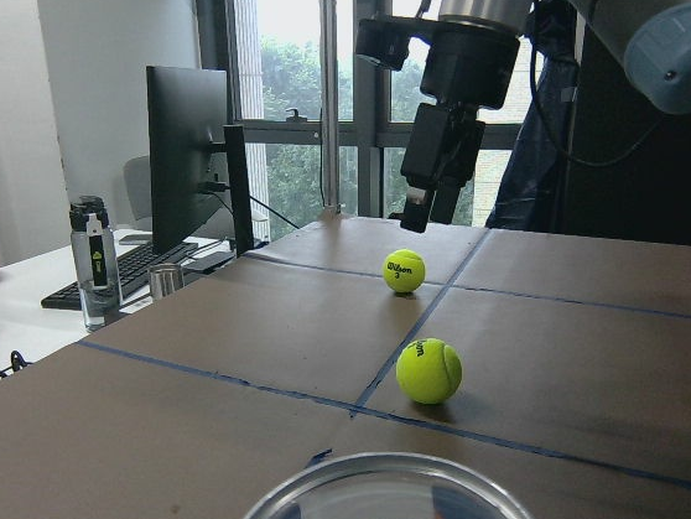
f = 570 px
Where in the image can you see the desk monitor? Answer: (186, 159)
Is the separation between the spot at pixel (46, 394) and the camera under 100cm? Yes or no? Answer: Yes
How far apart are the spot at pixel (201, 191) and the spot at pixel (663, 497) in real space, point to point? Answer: Just about 97.7cm.
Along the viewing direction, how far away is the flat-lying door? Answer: No flat-lying door in view, so I can't say.
